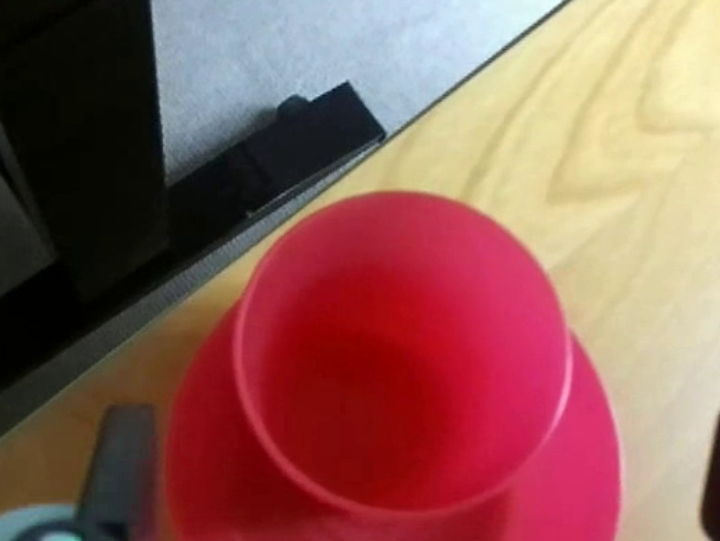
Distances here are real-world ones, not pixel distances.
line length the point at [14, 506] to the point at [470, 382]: 14 cm
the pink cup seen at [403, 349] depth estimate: 31 cm
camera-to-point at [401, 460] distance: 30 cm
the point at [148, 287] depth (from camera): 101 cm
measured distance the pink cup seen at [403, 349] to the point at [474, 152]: 8 cm
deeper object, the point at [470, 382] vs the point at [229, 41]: the point at [229, 41]
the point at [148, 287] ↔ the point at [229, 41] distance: 35 cm
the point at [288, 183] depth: 109 cm
